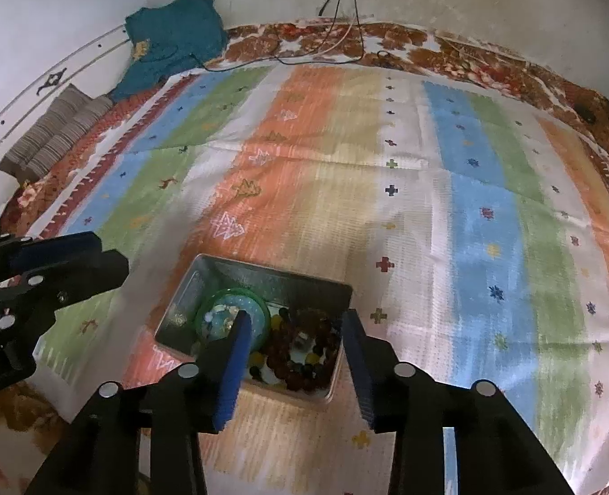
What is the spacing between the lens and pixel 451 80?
0.555 meters

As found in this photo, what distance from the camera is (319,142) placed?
1.323ft

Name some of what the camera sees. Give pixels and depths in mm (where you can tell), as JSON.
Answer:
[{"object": "green bangle", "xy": [257, 303]}, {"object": "striped cloth", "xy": [392, 193], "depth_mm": 332}, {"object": "rectangular metal tin", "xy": [266, 276], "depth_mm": 226}, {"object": "dark red bead necklace", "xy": [302, 350]}]

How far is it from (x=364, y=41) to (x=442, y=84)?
1.026 ft

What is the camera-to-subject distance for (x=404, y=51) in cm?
63.0

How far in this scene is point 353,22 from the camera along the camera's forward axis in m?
0.714

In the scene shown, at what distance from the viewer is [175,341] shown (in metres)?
0.204

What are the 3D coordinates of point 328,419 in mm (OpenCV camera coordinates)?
(20, 139, 193)

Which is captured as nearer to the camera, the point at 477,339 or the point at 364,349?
the point at 364,349

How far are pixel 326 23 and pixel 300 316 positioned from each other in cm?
99.2

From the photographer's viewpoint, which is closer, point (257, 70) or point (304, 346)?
point (304, 346)

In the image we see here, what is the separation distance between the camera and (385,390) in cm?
7.1

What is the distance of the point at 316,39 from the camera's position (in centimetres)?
69.4

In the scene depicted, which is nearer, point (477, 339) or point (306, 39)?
point (477, 339)

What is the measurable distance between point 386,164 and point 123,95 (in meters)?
0.828

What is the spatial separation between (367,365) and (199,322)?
0.666ft

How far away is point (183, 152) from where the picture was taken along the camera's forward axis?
41.5 centimetres

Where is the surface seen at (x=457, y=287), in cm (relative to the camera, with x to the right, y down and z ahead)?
(16.0, 4.1, 25.5)
